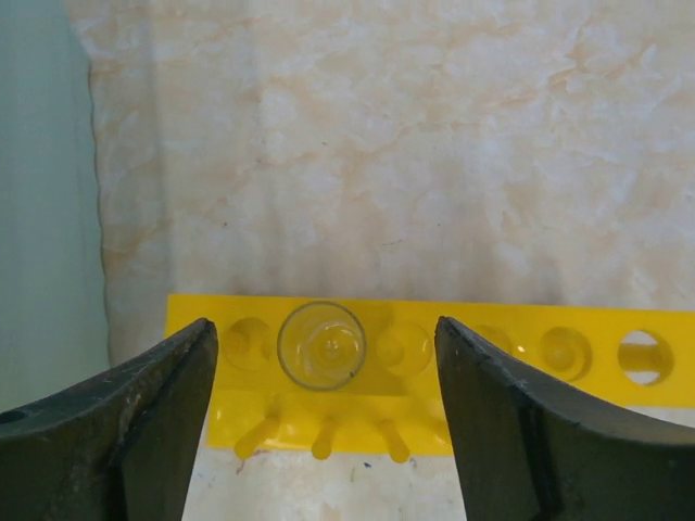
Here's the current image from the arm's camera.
Prompt: how far is it pixel (659, 111) to pixel (148, 366)
A: 757 millimetres B: 345 millimetres
Response: B: 345 millimetres

Prompt: how far is it pixel (598, 408) to pixel (215, 56)
A: 503 millimetres B: 315 millimetres
Response: B: 315 millimetres

Prompt: how far is it pixel (53, 25) to pixel (285, 207)
A: 162 millimetres B: 308 millimetres
Response: A: 162 millimetres

Prompt: Checking: how far is pixel (598, 408) from my camera right now?
A: 82 millimetres B: 32 millimetres C: 51 millimetres
Response: A: 82 millimetres

Prompt: What distance is pixel (285, 207) from the camera at?
A: 295 millimetres B: 472 millimetres C: 756 millimetres
Response: A: 295 millimetres

Prompt: Where along the depth axis is pixel (53, 25), counting from the camera?
A: 254 millimetres B: 174 millimetres C: 542 millimetres D: 371 millimetres
Response: A: 254 millimetres

Prompt: Let me know the depth of pixel (363, 128).
A: 306 millimetres B: 133 millimetres C: 201 millimetres D: 464 millimetres
Response: A: 306 millimetres

